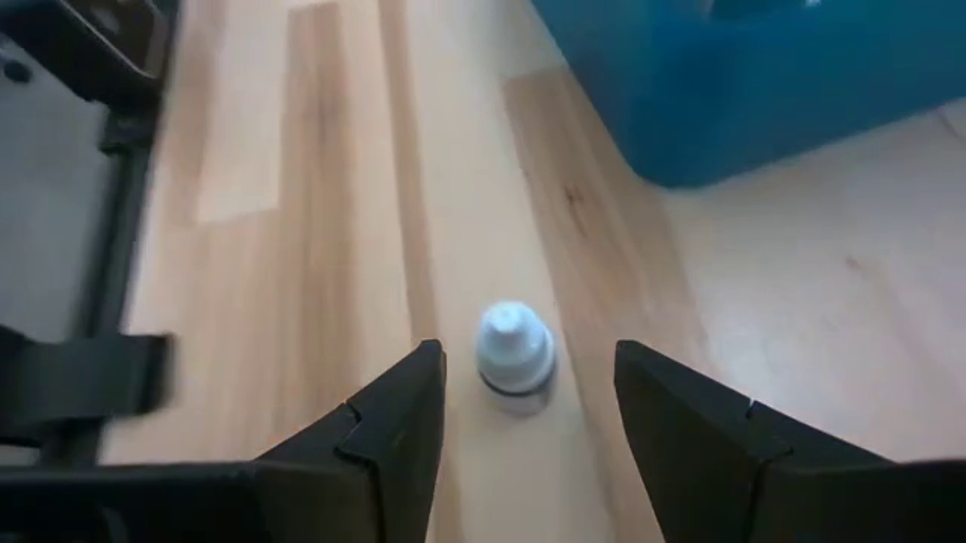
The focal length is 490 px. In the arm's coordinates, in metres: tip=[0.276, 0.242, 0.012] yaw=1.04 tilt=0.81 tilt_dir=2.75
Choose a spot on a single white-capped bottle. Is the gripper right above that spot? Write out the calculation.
Single white-capped bottle: at (513, 358)
Going straight down, the gripper lands at: (531, 357)
Offset right in the image ≈ -0.003 m
Offset up in the image ≈ -0.003 m
Image right, in the arm's axes = (cos(yaw), sin(yaw)) = (cos(1.04), sin(1.04)) = (0.506, 0.862)
Image up, in the arm's axes = (-sin(yaw), cos(yaw)) = (-0.862, 0.506)
Move = offset right · image right + offset up · image up = -0.003 · (0.506, 0.862) + (-0.003) · (-0.862, 0.506) = (0.001, -0.004) m
Goal = tip + move = (0.276, 0.242) + (0.001, -0.004) = (0.277, 0.238) m
Distance to move = √(0.001² + (-0.004)²) = 0.004 m
Lined up (within 0.02 m)? 0.004 < 0.02, so yes
